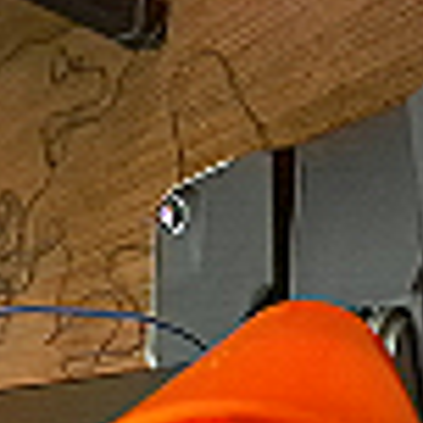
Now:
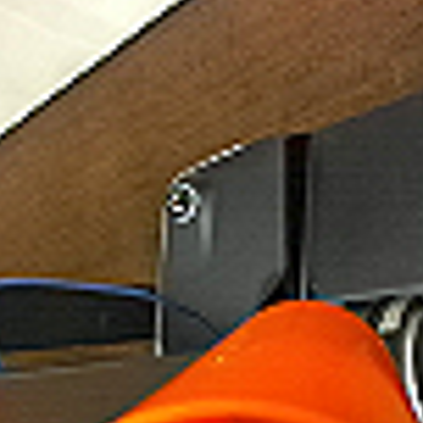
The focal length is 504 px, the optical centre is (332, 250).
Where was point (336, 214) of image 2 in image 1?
[321, 225]
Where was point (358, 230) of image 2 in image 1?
[343, 241]
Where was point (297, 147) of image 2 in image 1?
[285, 161]
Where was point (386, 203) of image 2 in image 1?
[369, 214]
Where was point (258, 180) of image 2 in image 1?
[245, 193]
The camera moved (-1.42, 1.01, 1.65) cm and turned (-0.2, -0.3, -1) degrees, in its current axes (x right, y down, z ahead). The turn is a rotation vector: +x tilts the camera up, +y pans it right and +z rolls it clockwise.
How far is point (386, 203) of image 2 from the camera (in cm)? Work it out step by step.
Match in image 1: (369, 214)
Lens distortion: small
Without the rotation = (369, 214) rotated by (0.2, 0.3, 1) degrees = (372, 213)
Disparity in x = 372 - 386 = -14 px
Pixels from centre = 372 - 332 = 40 px
Depth = (focal length · move right - pixels from centre · move ahead) / disparity = (504 · (-1.42) - 40 · 1.65) / (-14) = (-715.68 - 66) / (-14) = -781.68 / (-14) = 55.8 cm
